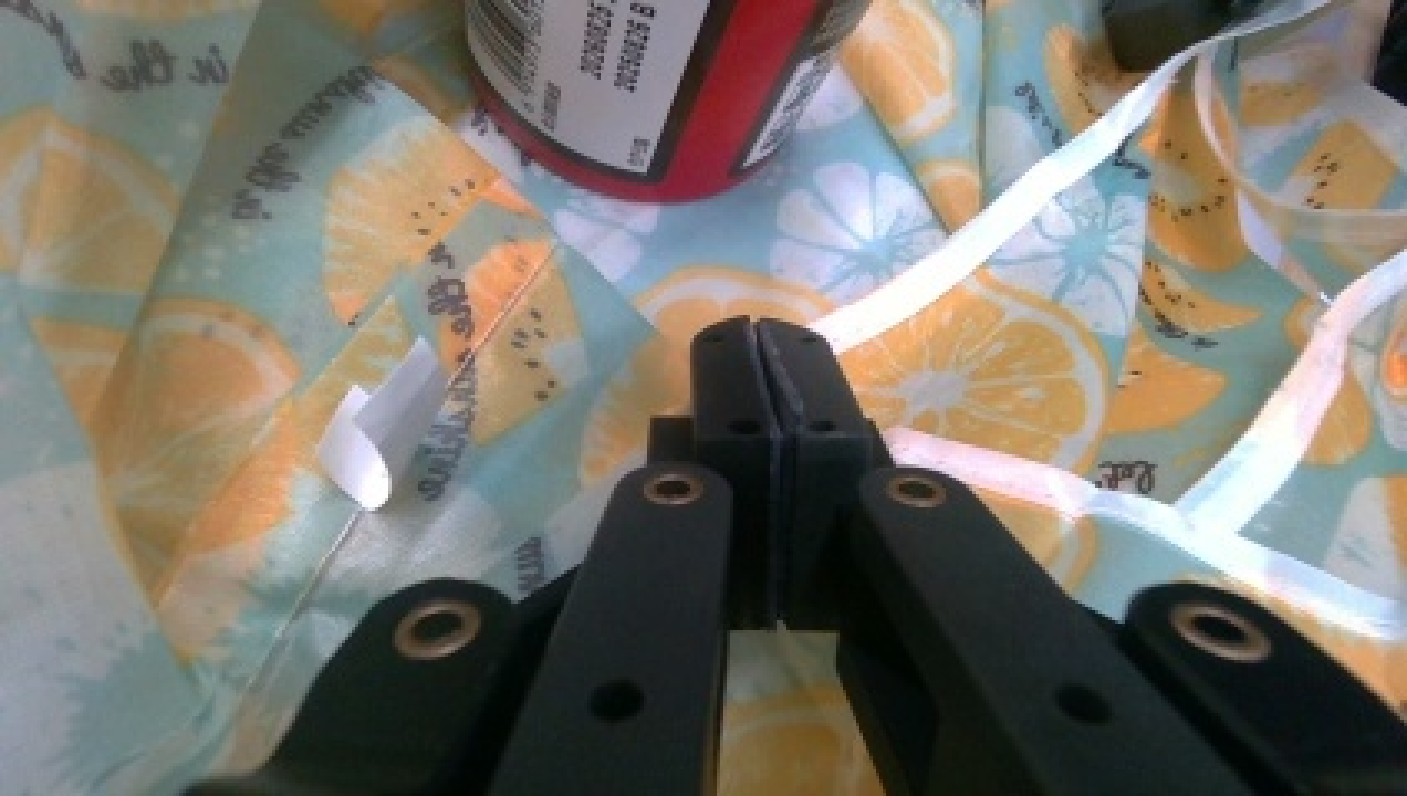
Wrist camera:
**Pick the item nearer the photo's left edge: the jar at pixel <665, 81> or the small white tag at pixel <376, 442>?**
the small white tag

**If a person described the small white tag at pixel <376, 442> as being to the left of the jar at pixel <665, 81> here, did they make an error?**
no

